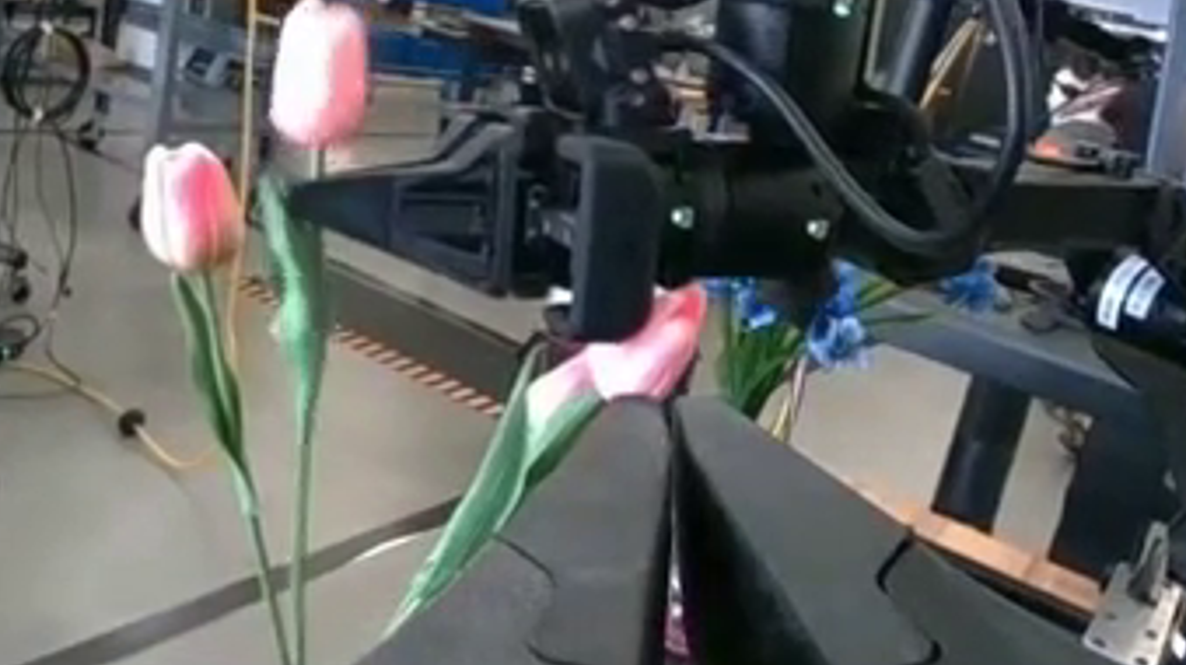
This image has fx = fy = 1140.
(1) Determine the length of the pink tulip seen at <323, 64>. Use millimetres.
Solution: 47 millimetres
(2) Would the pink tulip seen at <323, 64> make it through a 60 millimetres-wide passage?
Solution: yes
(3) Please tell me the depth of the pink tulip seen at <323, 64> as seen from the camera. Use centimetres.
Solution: 36.9 centimetres
